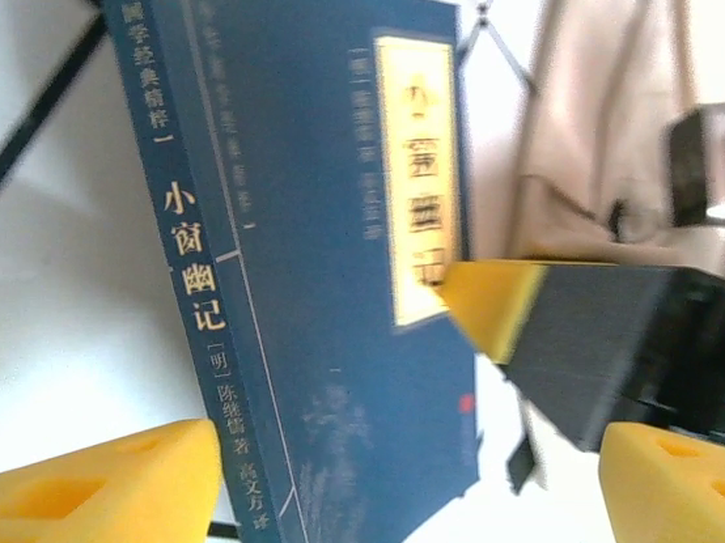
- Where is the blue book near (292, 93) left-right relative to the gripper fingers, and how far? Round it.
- 3 centimeters to the left
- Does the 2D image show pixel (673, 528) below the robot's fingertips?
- Yes
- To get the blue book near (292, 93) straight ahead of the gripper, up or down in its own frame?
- Up
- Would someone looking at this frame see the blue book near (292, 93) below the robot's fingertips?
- No
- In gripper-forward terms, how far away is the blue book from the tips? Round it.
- Approx. 7 centimeters
